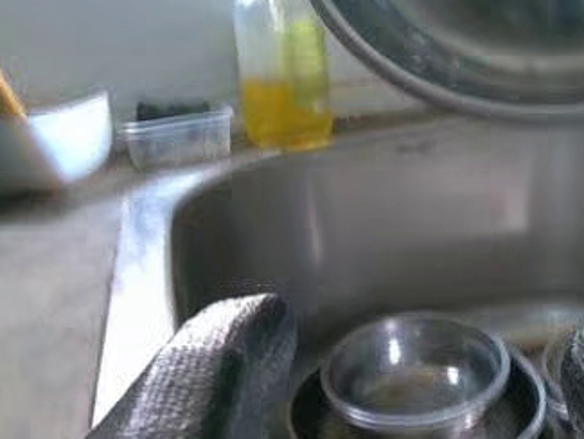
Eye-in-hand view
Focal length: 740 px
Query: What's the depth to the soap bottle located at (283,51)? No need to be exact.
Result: The camera's distance to the soap bottle located at (283,51) comes out to 58 cm.
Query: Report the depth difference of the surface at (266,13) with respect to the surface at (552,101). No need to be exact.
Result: The extra depth of the surface at (266,13) over the surface at (552,101) is 40 cm.
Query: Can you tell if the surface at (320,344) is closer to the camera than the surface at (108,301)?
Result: nope
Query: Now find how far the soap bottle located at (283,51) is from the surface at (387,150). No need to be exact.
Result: The segment joining the surface at (387,150) and the soap bottle located at (283,51) has a length of 12 cm.
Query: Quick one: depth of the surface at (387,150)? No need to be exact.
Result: Relative to the camera, the surface at (387,150) sits at a depth of 62 cm.
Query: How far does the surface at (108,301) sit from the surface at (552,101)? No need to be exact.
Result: As the crow flies, the surface at (552,101) to the surface at (108,301) is 23 cm.
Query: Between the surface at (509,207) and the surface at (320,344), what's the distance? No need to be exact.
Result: Going straight from the surface at (509,207) to the surface at (320,344) covers 21 cm.
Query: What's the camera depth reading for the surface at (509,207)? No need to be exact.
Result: The camera depth at the surface at (509,207) is 64 cm.
